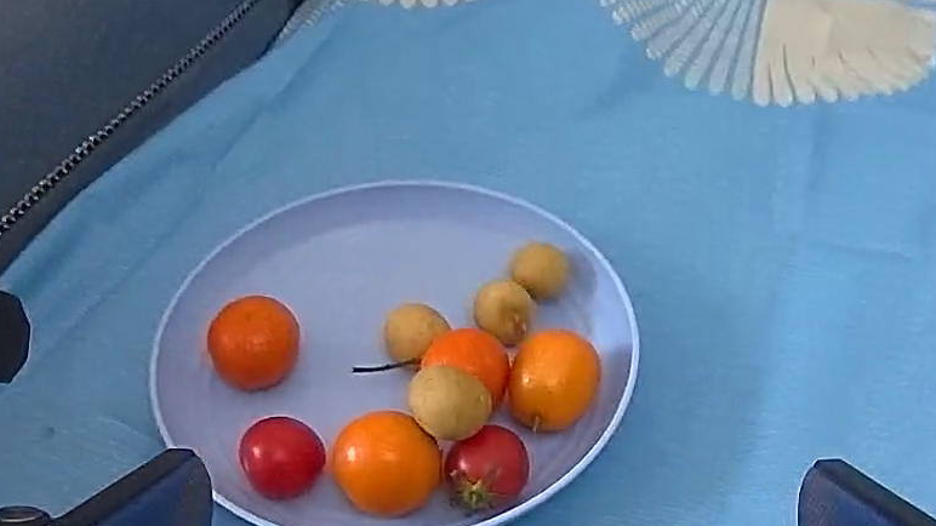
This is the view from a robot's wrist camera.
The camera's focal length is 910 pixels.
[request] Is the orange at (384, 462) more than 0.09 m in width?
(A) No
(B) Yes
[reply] A
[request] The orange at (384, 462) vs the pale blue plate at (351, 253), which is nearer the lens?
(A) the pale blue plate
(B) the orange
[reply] B
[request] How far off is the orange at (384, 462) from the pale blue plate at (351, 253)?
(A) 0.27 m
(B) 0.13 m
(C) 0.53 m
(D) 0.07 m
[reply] B
